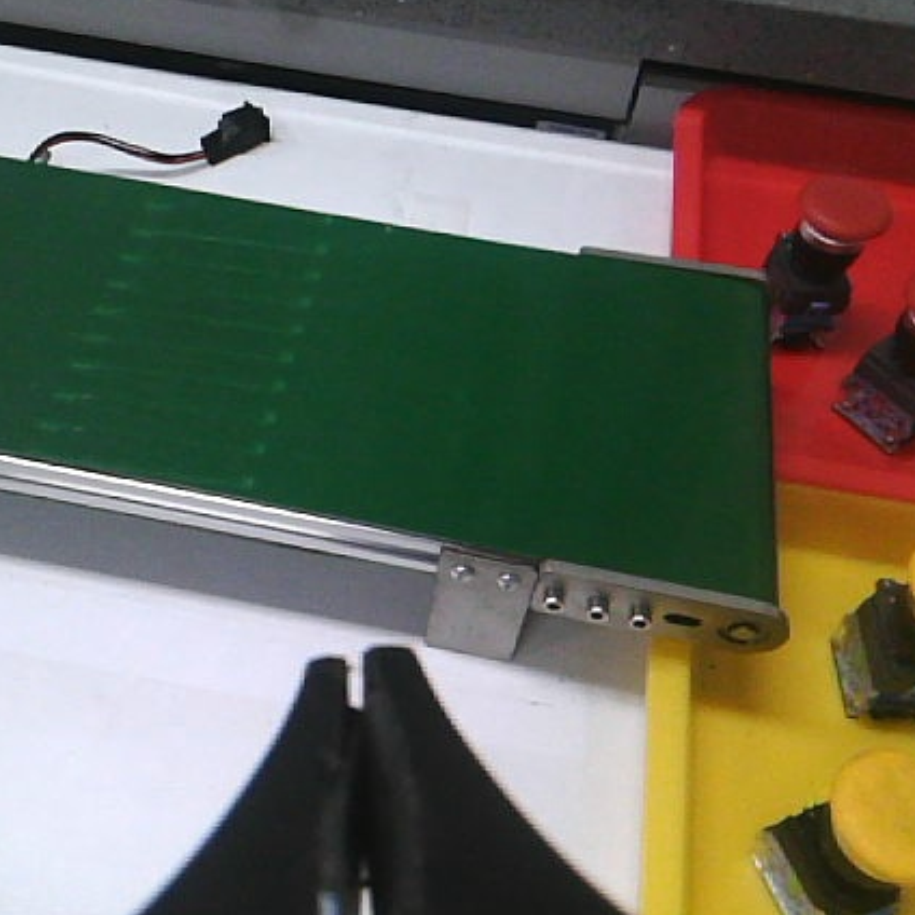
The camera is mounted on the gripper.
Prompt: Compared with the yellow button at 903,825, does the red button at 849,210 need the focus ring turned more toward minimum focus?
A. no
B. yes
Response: A

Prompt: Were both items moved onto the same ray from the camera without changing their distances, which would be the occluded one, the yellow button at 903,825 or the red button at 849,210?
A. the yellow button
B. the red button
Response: B

